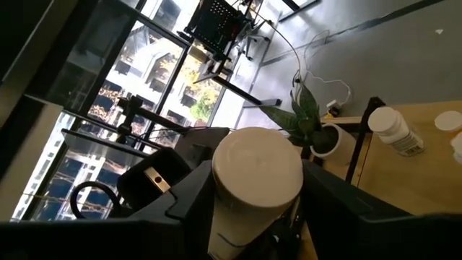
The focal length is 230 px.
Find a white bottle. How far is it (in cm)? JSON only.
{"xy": [388, 126], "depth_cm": 31.6}
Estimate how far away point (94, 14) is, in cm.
311.7
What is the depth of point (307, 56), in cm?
253.6
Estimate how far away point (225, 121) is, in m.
3.508
